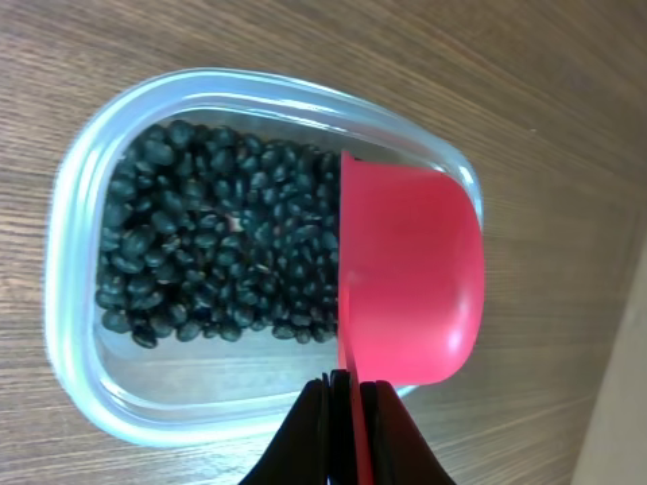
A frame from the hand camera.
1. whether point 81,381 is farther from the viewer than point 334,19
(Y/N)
N.
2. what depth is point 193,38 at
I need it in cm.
18.5 cm.
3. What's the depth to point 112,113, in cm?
11.3 cm.
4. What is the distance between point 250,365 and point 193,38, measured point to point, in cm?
16.1 cm.
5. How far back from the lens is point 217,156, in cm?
17.1 cm.
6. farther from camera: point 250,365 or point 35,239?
Point 250,365.
